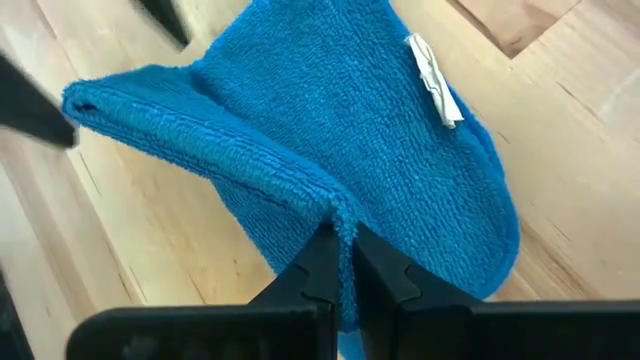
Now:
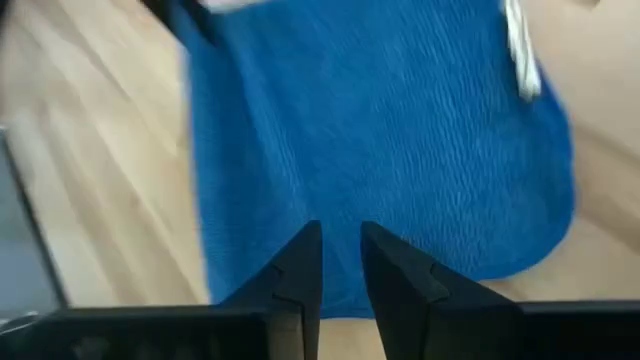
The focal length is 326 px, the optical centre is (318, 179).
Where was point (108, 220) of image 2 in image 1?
[31, 166]
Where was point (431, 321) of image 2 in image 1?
on the gripper
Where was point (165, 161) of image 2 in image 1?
hidden
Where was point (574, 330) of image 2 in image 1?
on the gripper
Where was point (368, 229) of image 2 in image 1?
on the gripper
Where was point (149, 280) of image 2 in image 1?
[73, 235]
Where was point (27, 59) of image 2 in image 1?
out of view
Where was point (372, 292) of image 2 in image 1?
on the gripper
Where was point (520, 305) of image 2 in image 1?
on the gripper
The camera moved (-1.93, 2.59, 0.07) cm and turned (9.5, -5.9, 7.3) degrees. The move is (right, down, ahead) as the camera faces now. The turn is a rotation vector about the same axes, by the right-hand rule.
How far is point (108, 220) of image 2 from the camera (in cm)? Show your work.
Match in image 1: (31, 166)
Lens distortion: small
Corrected for the turn = (31, 166) rotated by (-9.5, 5.9, -7.3) degrees = (86, 251)
Parallax in y = 251 − 220 = 31 px
Pixels from centre = 251 − 179 = 72 px
Depth = (focal length × move down − pixels from centre × move ahead) ÷ parallax = (326 × 2.59 − 72 × 0.07) ÷ 31 = (844.34 − 5.04) ÷ 31 = 839.3 ÷ 31 = 27.1 cm
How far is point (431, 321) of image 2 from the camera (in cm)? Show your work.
Match in image 1: it moves with the camera, so can't triangulate
Estimated depth ≈ 6.1 cm
